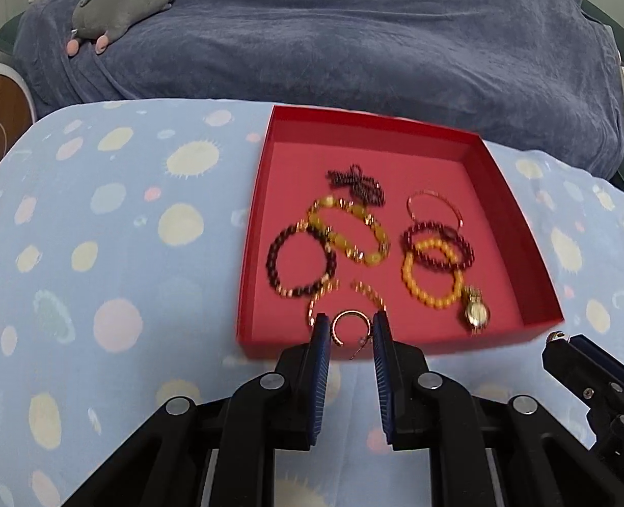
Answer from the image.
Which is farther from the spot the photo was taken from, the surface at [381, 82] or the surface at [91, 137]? the surface at [381, 82]
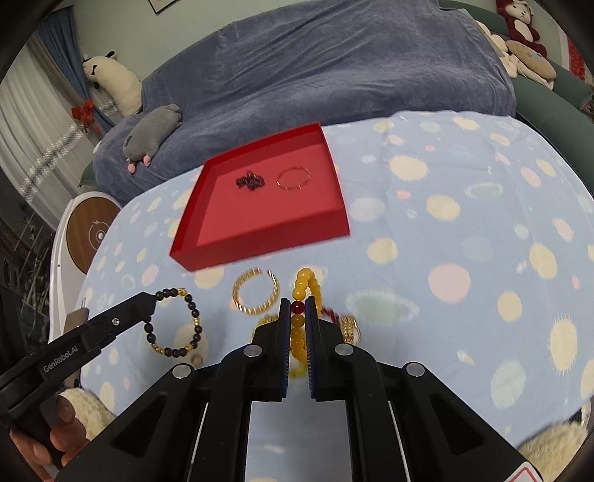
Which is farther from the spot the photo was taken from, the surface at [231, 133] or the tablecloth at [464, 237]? the surface at [231, 133]
